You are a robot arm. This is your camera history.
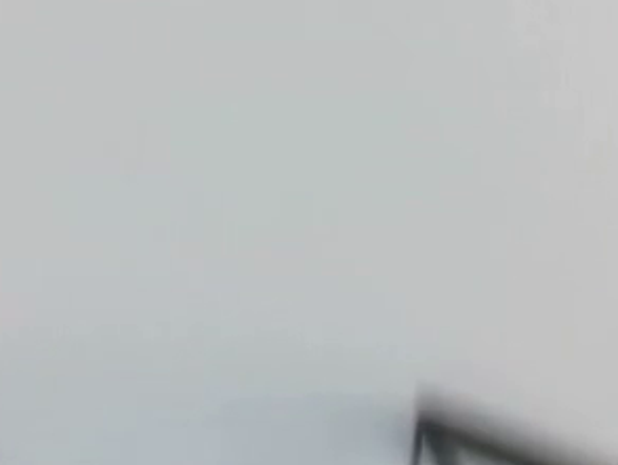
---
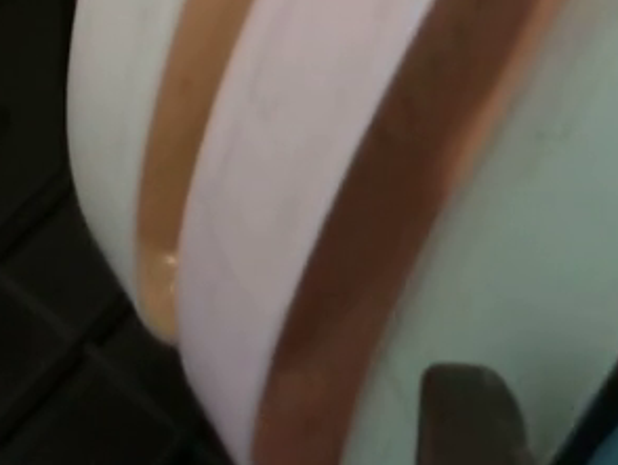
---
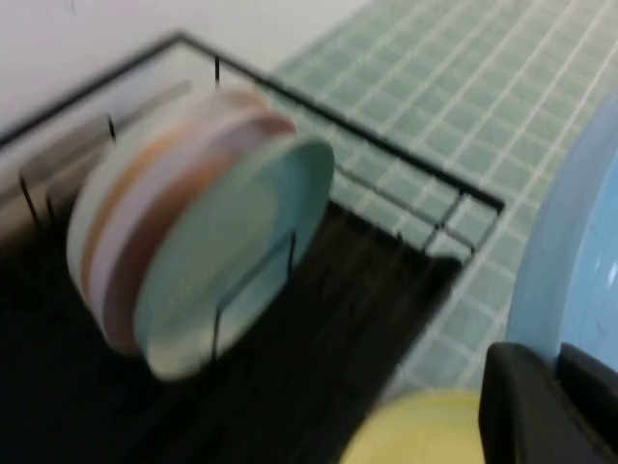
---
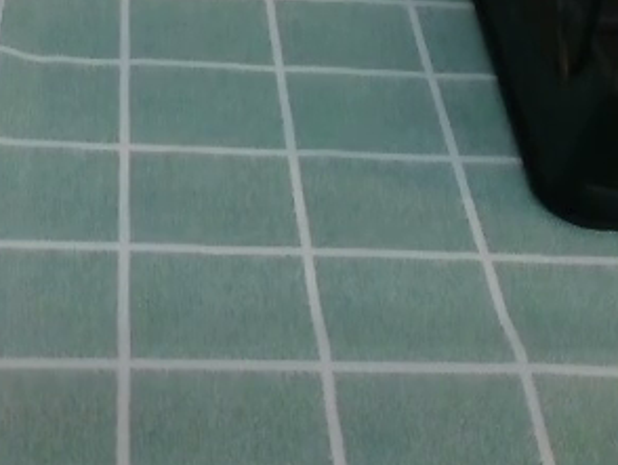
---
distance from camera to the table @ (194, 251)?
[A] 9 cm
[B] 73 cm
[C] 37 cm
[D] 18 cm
[C]

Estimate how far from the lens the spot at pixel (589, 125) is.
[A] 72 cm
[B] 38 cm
[B]

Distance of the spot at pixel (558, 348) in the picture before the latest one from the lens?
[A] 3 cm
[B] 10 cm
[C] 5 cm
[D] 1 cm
[B]

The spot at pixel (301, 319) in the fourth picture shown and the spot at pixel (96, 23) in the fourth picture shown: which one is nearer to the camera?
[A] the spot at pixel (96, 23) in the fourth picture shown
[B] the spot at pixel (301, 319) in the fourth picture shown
[B]

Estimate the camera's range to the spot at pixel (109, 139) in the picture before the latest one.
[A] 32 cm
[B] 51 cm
[B]

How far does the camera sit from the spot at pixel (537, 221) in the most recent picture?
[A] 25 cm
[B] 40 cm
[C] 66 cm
[B]

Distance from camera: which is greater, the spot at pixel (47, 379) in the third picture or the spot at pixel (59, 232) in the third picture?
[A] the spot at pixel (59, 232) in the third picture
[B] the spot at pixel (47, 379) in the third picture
[A]

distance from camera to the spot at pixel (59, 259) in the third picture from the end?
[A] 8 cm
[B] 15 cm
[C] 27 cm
[C]

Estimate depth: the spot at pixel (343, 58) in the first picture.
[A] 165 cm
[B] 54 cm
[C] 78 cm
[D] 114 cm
[B]

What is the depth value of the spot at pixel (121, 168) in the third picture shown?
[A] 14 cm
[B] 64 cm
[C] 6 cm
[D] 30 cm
[D]

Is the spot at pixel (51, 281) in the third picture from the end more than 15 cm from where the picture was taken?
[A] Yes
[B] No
[A]

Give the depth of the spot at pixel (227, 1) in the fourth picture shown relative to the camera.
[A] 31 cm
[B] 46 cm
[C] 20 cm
[B]

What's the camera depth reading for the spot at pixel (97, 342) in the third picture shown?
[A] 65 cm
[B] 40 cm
[B]

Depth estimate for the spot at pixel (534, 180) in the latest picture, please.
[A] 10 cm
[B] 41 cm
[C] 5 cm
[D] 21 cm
[B]

